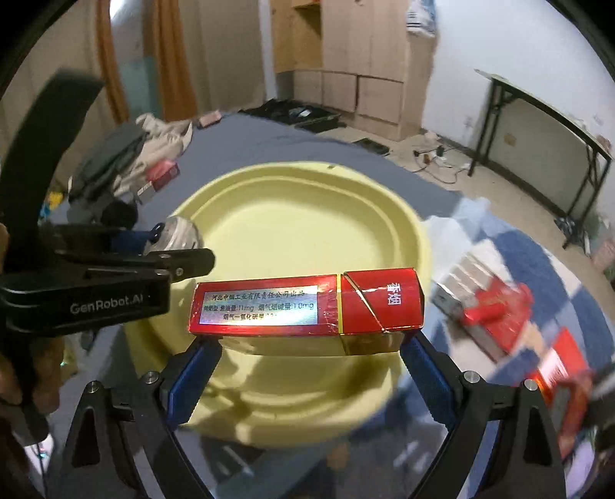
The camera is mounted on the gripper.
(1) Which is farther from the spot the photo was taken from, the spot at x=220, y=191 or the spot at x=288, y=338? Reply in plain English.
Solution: The more distant is the spot at x=220, y=191.
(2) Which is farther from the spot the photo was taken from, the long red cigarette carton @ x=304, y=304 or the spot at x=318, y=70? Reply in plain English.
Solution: The more distant is the spot at x=318, y=70.
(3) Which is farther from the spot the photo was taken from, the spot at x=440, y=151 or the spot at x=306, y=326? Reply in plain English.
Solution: The more distant is the spot at x=440, y=151.
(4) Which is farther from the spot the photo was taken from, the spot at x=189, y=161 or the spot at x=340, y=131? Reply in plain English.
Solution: The more distant is the spot at x=340, y=131.
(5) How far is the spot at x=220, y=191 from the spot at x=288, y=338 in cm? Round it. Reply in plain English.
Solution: The distance is about 27 cm.
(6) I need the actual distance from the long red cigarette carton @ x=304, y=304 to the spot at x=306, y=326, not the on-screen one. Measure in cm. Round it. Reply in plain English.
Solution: About 1 cm apart.
